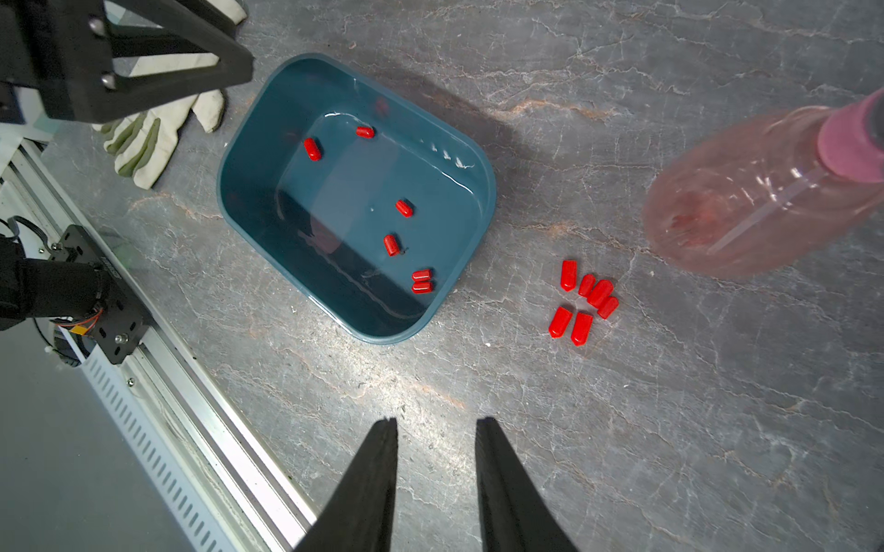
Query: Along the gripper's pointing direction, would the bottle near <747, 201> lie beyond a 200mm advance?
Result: no
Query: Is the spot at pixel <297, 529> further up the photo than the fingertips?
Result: No.
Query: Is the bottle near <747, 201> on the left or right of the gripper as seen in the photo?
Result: Right.
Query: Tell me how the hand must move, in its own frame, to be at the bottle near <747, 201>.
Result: Right 157mm, then up 45mm, then forward 93mm.
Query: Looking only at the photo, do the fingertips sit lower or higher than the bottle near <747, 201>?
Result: Lower.
